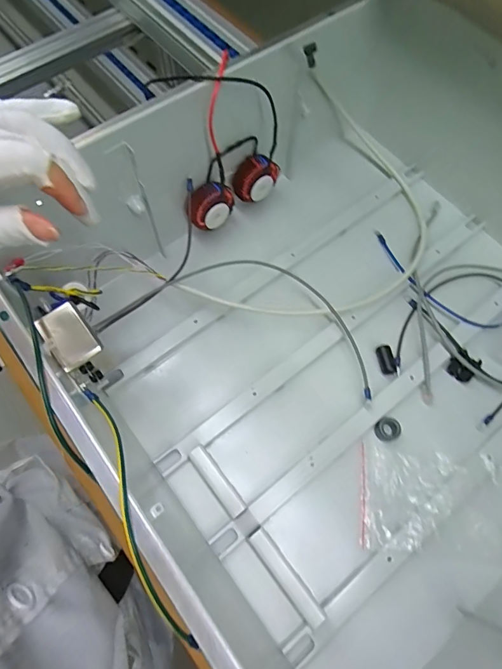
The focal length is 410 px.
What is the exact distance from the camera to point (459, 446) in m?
0.518

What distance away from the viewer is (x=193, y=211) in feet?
1.802

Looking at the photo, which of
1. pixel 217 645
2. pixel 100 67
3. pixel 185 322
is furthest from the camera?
pixel 100 67

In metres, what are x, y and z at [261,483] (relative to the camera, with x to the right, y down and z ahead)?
(0.013, 0.180, 0.494)

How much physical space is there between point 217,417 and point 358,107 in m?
0.511

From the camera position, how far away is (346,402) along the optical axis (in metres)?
0.526

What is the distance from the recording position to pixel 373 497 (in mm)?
483

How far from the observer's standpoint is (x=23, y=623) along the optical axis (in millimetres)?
257

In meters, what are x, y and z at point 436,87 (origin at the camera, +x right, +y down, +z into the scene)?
(0.267, -0.357, 0.591)

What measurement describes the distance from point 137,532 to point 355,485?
0.297m

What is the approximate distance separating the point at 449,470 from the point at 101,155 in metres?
0.539

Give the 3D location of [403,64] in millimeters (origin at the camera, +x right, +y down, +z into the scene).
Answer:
(214, -380, 575)

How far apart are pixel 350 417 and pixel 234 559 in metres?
0.215

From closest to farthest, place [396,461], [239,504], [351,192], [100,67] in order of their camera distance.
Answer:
[239,504]
[396,461]
[351,192]
[100,67]

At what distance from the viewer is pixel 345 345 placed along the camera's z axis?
21.95 inches

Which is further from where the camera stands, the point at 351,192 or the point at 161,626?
the point at 351,192

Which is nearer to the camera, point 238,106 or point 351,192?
point 238,106

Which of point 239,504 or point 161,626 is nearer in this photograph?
point 239,504

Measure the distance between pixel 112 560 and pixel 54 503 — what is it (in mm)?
91

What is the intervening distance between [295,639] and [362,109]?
27.98 inches

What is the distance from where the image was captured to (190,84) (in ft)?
1.437

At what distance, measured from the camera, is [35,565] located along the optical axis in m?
0.303

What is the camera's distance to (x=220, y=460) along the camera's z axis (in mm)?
505
